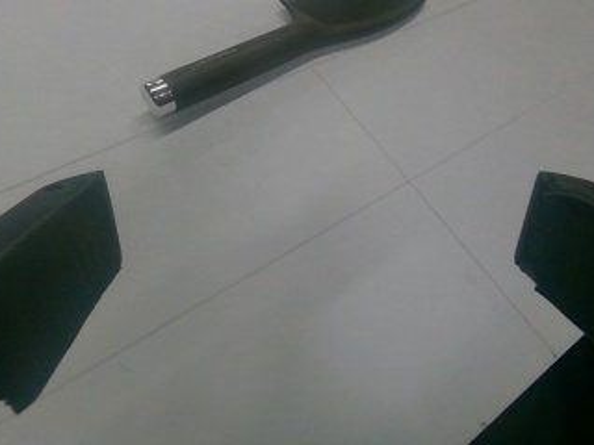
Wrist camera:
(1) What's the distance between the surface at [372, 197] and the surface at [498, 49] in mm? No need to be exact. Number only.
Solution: 156
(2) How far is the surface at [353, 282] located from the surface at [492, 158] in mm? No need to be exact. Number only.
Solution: 116
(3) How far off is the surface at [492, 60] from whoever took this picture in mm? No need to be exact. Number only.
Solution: 267
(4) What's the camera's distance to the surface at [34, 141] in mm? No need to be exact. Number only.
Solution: 196
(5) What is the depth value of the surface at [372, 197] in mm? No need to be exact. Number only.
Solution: 209
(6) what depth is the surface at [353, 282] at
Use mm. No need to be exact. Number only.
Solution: 188
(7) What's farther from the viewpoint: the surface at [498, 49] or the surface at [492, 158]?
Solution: surface at [498, 49]
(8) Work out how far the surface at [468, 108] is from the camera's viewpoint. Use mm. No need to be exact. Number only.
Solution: 245
